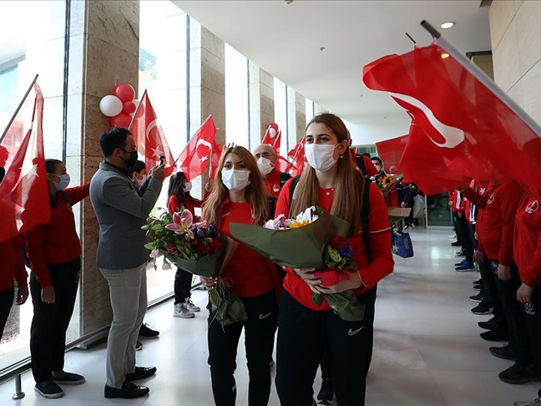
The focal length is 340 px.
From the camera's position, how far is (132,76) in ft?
13.5

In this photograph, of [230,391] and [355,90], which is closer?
[230,391]

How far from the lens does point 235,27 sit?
5454 millimetres

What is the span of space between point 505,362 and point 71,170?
4.40 meters

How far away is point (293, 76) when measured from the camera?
26.9 ft

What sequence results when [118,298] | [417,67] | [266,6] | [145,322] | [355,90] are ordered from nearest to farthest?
[417,67] → [118,298] → [145,322] → [266,6] → [355,90]

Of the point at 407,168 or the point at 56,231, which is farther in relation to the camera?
the point at 56,231

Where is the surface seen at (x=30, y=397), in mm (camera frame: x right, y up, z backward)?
(-1802, -1460, -2646)

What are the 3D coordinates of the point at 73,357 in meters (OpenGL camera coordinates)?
(-1.84, -1.45, -3.29)

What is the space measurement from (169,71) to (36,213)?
15.0 feet

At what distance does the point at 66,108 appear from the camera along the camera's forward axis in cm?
360

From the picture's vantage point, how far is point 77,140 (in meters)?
3.55

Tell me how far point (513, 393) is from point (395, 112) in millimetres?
12360

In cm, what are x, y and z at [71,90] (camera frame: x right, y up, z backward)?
(-203, 115, -358)

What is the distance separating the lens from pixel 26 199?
215cm

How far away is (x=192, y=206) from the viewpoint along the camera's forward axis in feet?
12.6

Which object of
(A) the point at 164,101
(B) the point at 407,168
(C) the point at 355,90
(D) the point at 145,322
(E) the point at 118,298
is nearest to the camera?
(B) the point at 407,168

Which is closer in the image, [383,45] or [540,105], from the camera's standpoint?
[540,105]

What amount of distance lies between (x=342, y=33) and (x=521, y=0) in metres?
2.90

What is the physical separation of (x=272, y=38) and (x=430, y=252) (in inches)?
232

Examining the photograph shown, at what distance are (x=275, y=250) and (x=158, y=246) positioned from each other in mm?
704

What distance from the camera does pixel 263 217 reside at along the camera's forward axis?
194 centimetres

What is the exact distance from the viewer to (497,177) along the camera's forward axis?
3.77 ft
